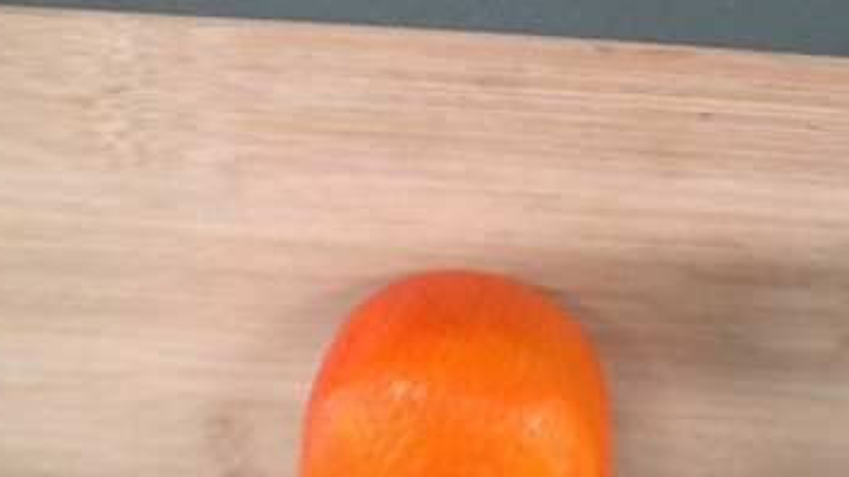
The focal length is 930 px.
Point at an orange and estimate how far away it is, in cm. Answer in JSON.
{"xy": [459, 403], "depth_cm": 17.3}
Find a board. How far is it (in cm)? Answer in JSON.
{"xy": [75, 245], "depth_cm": 22.1}
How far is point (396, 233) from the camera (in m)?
0.22
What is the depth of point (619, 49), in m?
0.21
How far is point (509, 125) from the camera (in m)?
0.21
